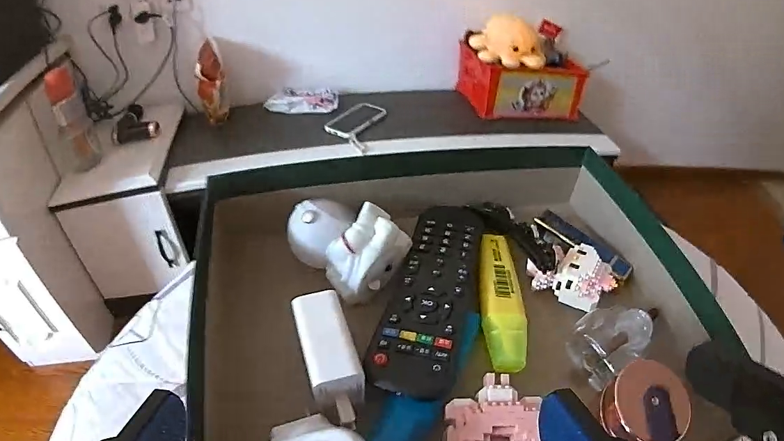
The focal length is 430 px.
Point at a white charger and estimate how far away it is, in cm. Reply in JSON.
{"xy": [326, 345], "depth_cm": 18.9}
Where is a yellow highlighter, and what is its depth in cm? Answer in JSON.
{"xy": [502, 306], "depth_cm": 22.9}
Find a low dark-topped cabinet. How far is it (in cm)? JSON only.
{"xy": [425, 118], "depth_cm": 104.8}
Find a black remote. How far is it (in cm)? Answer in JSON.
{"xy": [425, 302], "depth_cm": 22.2}
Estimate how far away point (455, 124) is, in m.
1.02
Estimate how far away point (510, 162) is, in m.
0.28
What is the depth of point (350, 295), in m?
0.24
